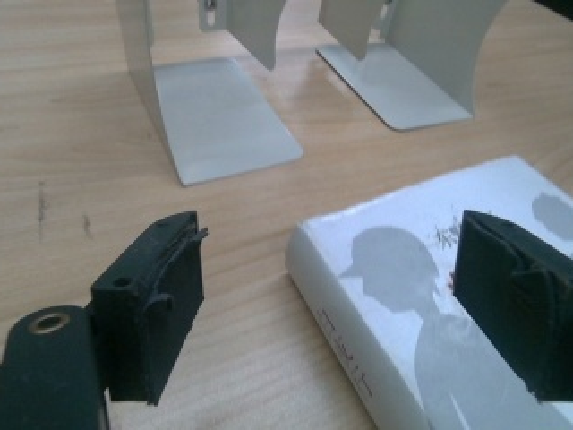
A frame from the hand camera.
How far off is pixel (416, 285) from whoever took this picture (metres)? 0.155 m
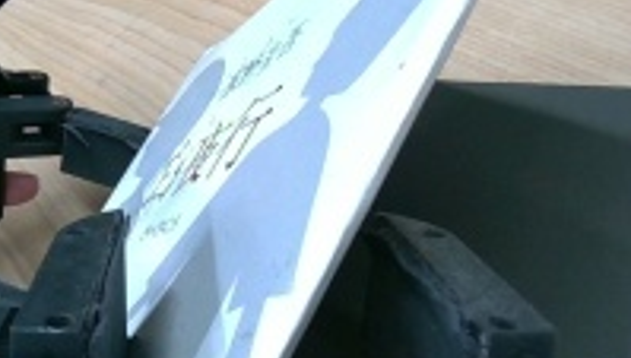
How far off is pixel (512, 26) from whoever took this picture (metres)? 0.235 m
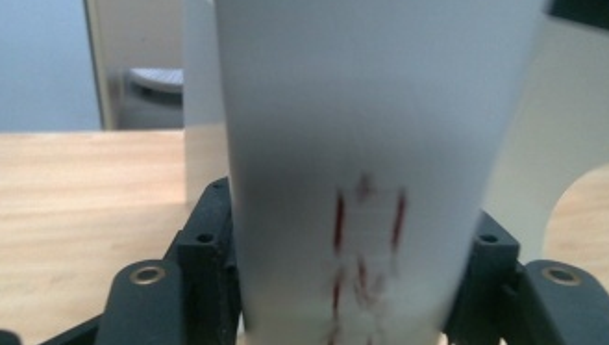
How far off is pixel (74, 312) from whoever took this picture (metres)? 0.226 m
